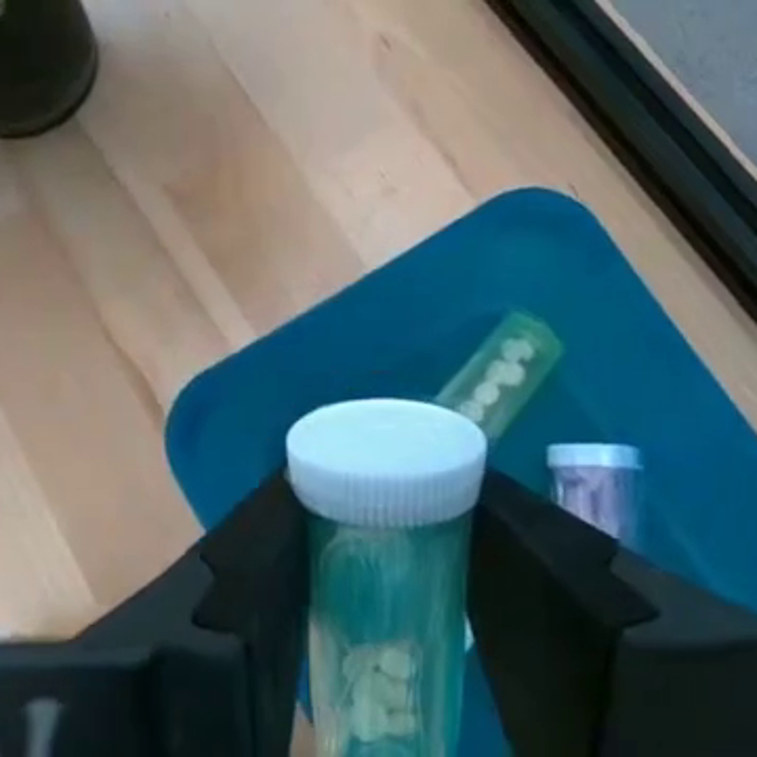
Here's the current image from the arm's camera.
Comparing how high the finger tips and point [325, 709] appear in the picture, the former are higher.
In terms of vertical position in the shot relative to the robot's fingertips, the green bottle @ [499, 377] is further up.
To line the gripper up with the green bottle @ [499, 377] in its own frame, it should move 4.3 cm right and 2.0 cm down.
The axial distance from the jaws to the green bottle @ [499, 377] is 10.3 cm.
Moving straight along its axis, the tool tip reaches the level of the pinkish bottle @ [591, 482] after 7.7 cm.
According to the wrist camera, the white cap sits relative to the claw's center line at 1.5 cm up.
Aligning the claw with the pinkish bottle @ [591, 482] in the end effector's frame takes 6.6 cm right and 4.3 cm down.
